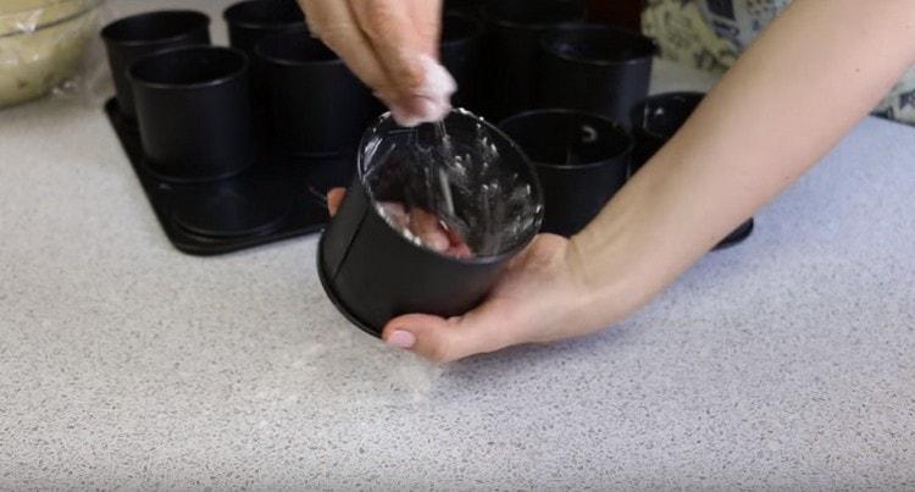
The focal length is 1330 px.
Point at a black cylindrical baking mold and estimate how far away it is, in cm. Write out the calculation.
Location: (400, 261)
Edges: (330, 296), (534, 173)
Span in the image = √((534 - 330)² + (296 - 173)²) = 238 px
True span ≈ 10.5 cm
Depth = focal length × true span / span in the image = 1330 × 10.5 / 238 = 58.7 cm
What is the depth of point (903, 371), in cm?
62.6
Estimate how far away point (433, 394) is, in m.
0.615
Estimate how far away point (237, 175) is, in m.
0.775
